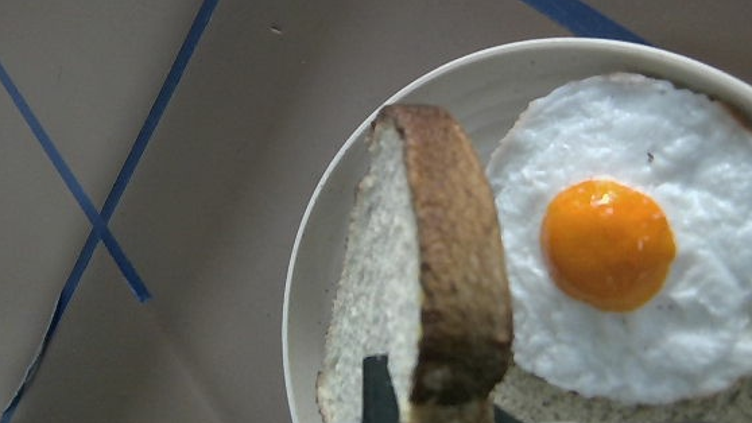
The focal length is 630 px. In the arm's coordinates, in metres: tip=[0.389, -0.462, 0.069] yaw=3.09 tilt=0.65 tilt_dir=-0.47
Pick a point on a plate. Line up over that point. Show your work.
Plate: at (488, 86)
Where the gripper would land: (412, 396)
Offset right in the picture ~ 0.003 m
Offset up in the picture ~ 0.091 m
Picture right, in the arm's axes = (cos(yaw), sin(yaw)) = (cos(3.09), sin(3.09)) = (-0.999, 0.052)
Picture up, in the arm's axes = (-sin(yaw), cos(yaw)) = (-0.052, -0.999)
Move = offset right * picture right + offset up * picture up = 0.003 * (-0.999, 0.052) + 0.091 * (-0.052, -0.999) = (-0.008, -0.091) m
Target = tip + move = (0.389, -0.462) + (-0.008, -0.091) = (0.381, -0.553) m
Distance to move = sqrt((-0.008)**2 + (-0.091)**2) = 0.091 m
Lined up already (within 0.02 m)? 0.091 >= 0.02, so no
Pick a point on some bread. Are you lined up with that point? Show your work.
Bread: at (425, 271)
Where the gripper would land: (412, 396)
Offset right in the picture ~ 0.030 m
Offset up in the picture ~ 0.033 m
Picture right, in the arm's axes = (cos(yaw), sin(yaw)) = (cos(3.09), sin(3.09)) = (-0.999, 0.052)
Picture up, in the arm's axes = (-sin(yaw), cos(yaw)) = (-0.052, -0.999)
Move = offset right * picture right + offset up * picture up = 0.030 * (-0.999, 0.052) + 0.033 * (-0.052, -0.999) = (-0.032, -0.031) m
Target = tip + move = (0.389, -0.462) + (-0.032, -0.031) = (0.357, -0.493) m
Distance to move = sqrt((-0.032)**2 + (-0.031)**2) = 0.045 m
Lined up (within 0.02 m)? 0.045 >= 0.02, so no
